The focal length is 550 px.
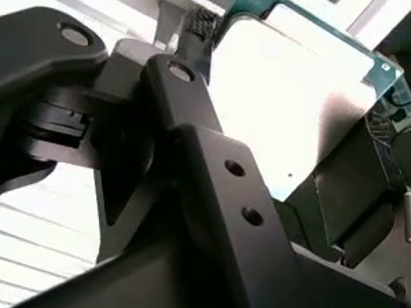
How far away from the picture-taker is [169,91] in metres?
0.107

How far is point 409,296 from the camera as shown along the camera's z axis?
3.88 inches

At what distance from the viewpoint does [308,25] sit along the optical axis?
14.3 cm

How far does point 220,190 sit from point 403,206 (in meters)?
0.059

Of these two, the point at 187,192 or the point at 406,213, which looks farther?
the point at 406,213

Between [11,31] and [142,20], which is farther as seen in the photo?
[142,20]

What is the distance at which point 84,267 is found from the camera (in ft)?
1.711

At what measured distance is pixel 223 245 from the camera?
79 millimetres

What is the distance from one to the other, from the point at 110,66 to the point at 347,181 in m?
0.075

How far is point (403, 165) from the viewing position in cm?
155.7

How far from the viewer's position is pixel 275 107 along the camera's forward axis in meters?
0.156

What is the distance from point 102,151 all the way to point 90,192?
1.097 ft

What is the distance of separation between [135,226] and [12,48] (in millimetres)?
39

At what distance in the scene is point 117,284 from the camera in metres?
0.075

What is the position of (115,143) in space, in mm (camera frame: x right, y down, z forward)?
(-19, -2, 116)

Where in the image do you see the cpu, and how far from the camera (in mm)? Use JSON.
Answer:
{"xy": [305, 63], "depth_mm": 147}

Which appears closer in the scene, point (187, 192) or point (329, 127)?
point (187, 192)

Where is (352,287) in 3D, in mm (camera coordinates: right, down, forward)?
(27, 24, 96)
